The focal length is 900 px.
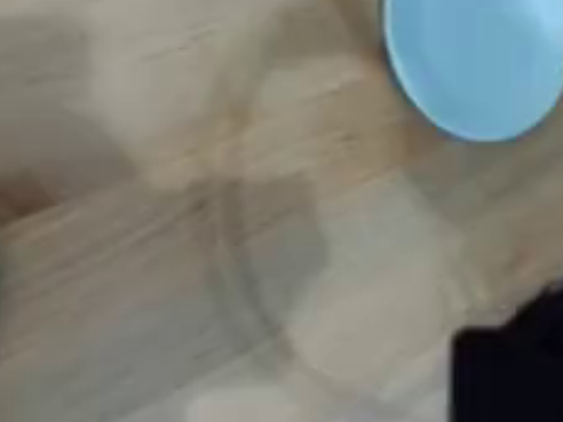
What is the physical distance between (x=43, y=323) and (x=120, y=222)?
0.050 meters

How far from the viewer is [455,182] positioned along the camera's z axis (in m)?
0.446

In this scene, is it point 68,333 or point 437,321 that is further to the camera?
point 437,321

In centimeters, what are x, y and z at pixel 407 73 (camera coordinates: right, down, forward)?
(6.0, -6.5, 42.6)

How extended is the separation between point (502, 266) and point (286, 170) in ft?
0.428

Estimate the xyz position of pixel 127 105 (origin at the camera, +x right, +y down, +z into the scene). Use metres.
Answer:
(-0.061, -0.043, 0.385)

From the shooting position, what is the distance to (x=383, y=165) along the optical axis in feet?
1.410

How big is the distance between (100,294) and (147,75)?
9.1 centimetres

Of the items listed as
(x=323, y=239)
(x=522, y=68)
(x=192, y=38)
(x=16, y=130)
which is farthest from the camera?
(x=522, y=68)

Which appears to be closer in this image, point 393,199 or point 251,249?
point 251,249

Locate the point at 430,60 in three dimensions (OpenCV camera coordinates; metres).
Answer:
(0.072, -0.073, 0.432)

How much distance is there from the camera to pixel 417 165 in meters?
0.438

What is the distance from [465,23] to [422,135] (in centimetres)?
6.0

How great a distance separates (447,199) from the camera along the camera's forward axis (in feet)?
1.459

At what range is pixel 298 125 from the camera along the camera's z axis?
41.3 centimetres

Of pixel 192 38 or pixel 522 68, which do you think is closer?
pixel 192 38

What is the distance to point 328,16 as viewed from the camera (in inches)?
16.40

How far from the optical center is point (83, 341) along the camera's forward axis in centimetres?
38.1

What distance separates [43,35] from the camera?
0.372 meters

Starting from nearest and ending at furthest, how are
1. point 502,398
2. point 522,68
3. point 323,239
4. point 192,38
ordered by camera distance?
point 502,398 → point 192,38 → point 323,239 → point 522,68

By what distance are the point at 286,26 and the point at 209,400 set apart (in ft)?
0.553

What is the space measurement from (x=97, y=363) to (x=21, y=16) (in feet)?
0.459

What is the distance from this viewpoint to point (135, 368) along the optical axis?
15.36 inches
